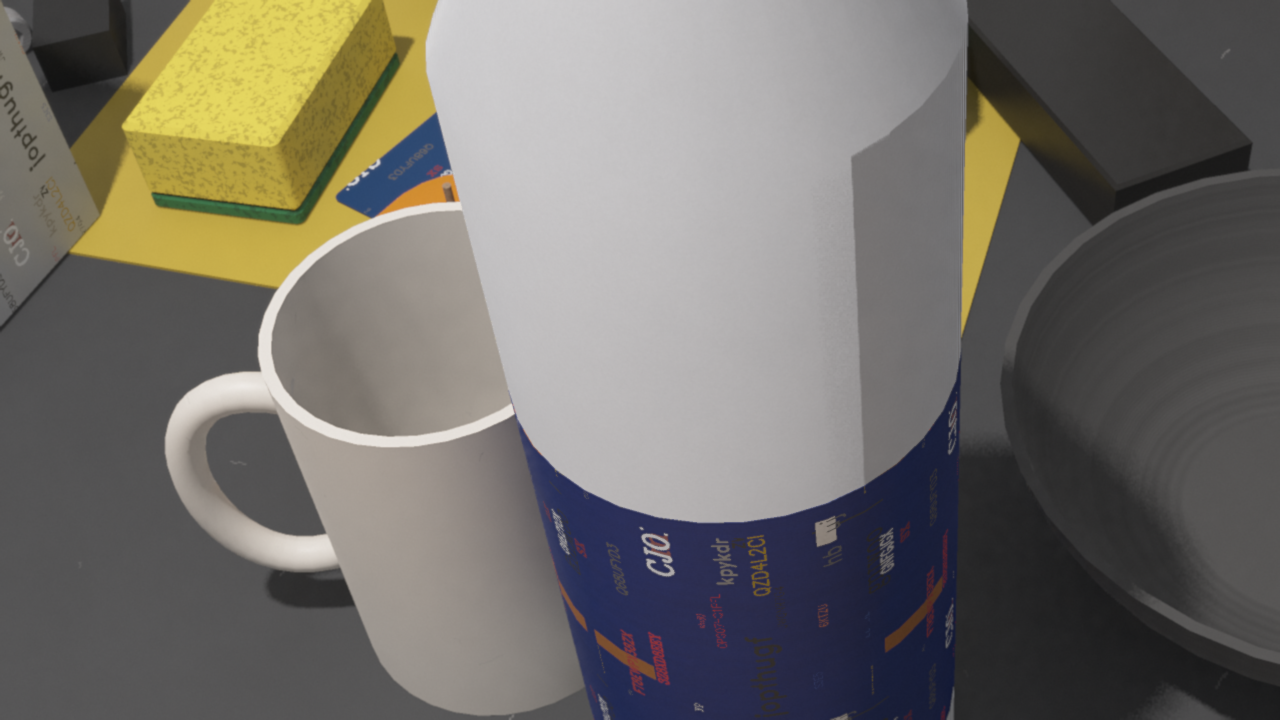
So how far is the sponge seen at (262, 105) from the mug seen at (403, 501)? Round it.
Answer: roughly 24 cm
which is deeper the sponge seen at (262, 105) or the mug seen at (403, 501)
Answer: the sponge
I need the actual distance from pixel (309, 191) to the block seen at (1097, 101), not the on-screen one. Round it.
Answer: roughly 27 cm
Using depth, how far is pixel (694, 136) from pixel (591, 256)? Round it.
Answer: roughly 3 cm
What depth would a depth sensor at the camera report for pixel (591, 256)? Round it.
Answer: roughly 27 cm
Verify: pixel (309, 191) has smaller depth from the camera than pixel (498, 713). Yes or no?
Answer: no
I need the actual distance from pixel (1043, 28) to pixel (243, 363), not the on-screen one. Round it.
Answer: roughly 29 cm
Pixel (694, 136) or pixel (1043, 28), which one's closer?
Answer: pixel (694, 136)
